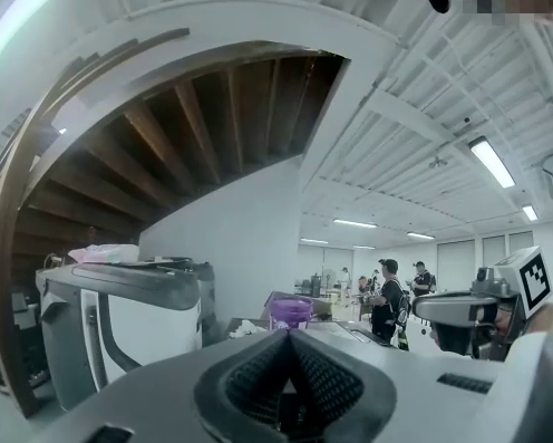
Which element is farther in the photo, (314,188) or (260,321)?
(314,188)

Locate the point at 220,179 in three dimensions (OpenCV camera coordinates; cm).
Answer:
(-58.4, -44.9, 172.7)

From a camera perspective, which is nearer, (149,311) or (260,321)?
(149,311)

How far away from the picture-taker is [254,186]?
1844 millimetres

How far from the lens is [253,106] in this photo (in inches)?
44.43

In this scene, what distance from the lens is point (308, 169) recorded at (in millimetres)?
2082

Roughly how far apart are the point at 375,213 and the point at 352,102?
3.115 m

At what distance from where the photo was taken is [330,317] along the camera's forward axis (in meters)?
1.184

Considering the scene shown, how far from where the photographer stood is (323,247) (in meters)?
4.391

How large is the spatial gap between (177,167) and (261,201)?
0.883 m

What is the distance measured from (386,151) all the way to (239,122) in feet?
5.588

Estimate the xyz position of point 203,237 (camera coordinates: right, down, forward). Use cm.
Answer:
(-75.0, 14.7, 166.0)

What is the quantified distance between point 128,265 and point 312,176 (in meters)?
2.160

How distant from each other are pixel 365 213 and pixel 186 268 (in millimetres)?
3918

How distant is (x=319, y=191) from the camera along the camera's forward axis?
119.56 inches

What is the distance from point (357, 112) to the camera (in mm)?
1159

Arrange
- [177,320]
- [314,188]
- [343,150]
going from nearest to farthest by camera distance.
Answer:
[177,320], [343,150], [314,188]

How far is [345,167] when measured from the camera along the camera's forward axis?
2327 mm

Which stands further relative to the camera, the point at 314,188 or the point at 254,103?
the point at 314,188

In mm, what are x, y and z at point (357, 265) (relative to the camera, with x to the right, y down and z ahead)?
(2218, 1153, 4200)

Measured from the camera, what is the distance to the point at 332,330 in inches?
26.11

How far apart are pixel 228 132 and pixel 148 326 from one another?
1281 millimetres

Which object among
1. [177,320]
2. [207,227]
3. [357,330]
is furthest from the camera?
[207,227]
